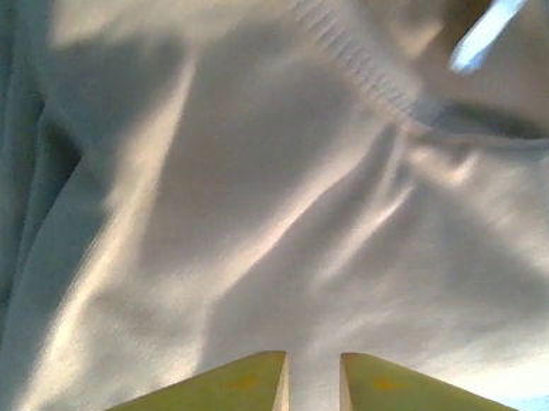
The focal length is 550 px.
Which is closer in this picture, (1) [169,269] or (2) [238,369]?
(2) [238,369]

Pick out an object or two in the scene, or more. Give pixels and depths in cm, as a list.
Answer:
- t-shirt [320, 225]: 13.2 cm

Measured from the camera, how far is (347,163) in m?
0.128

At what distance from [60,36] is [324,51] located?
0.054 metres

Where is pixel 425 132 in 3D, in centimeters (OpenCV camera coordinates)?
(3.8, -1.9, 13.7)

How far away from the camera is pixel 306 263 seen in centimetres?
13.4

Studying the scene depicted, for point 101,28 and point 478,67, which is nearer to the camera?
point 101,28

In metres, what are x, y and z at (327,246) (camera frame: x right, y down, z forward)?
(0.013, 0.010, 0.134)

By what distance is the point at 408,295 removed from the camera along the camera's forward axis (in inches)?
5.70

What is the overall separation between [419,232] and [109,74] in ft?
0.282

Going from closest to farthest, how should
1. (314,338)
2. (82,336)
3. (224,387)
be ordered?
1. (224,387)
2. (82,336)
3. (314,338)

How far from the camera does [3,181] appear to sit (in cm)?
12.8

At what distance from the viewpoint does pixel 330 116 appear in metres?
0.124

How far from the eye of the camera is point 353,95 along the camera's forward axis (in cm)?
12.4

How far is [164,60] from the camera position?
105 millimetres

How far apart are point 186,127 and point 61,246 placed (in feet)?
0.109

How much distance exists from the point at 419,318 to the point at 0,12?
0.408ft

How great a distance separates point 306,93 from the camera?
121mm
